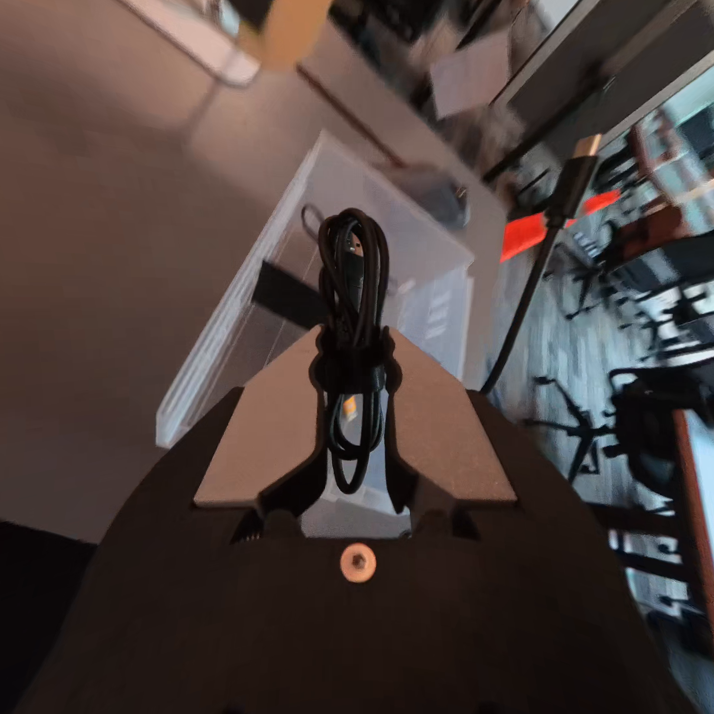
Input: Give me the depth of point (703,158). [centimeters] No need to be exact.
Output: 389 cm
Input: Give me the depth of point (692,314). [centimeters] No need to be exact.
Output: 259 cm
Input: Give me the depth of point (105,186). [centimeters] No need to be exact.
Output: 26 cm
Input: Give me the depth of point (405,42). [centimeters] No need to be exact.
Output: 145 cm
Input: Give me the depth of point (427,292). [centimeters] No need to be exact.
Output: 39 cm
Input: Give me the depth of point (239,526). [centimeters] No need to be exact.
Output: 6 cm
